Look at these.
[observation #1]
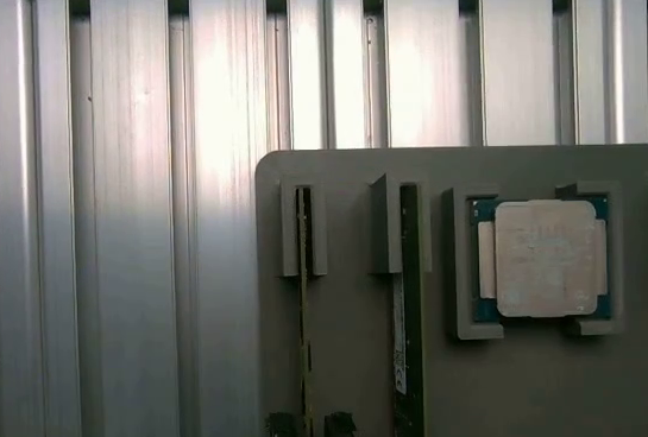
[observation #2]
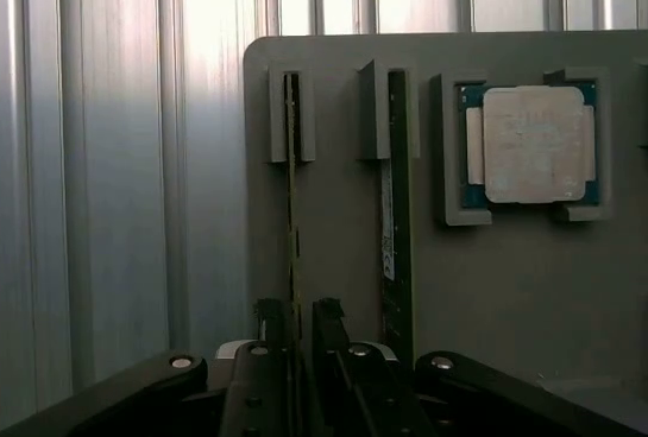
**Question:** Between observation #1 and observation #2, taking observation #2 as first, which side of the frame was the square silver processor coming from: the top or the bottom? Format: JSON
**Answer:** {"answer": "the top"}

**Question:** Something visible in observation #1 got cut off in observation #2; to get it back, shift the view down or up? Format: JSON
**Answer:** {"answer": "up"}

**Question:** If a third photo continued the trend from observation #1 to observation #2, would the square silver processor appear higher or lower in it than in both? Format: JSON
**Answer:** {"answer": "higher"}

